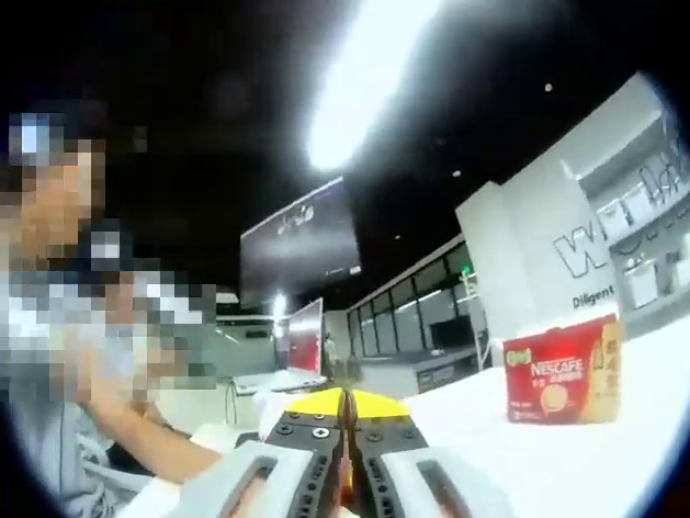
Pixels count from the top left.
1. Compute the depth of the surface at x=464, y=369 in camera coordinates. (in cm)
Looking through the camera, the surface at x=464, y=369 is about 214.3 cm away.
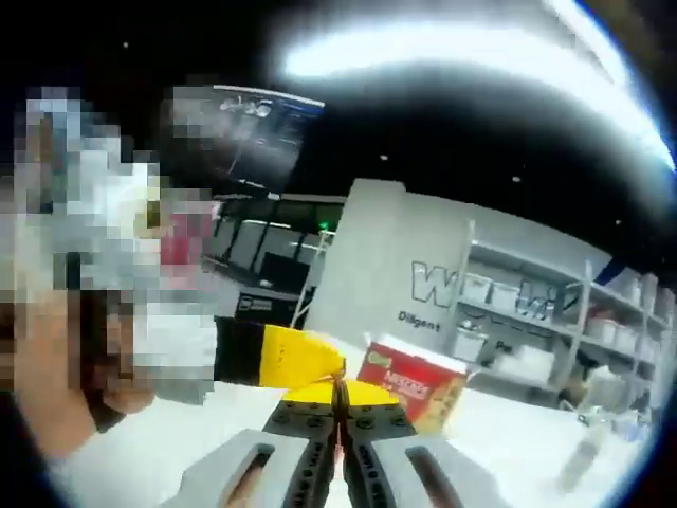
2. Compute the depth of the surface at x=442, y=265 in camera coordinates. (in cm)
Looking through the camera, the surface at x=442, y=265 is about 254.9 cm away.
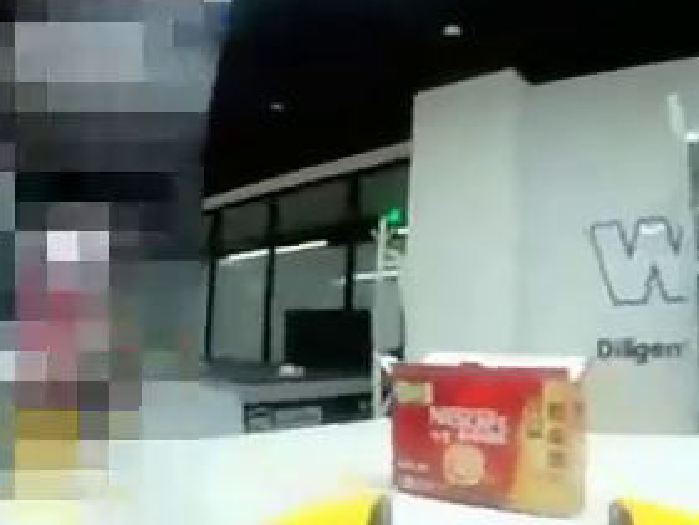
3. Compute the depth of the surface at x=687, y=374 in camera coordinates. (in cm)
Looking through the camera, the surface at x=687, y=374 is about 221.5 cm away.
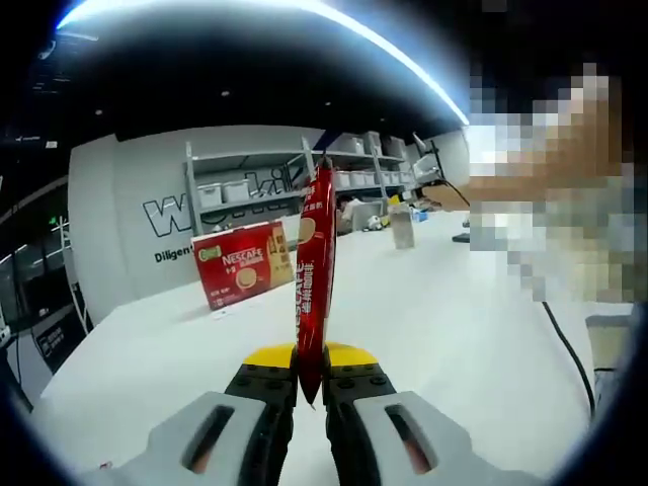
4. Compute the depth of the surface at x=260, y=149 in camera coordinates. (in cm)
Looking through the camera, the surface at x=260, y=149 is about 288.1 cm away.
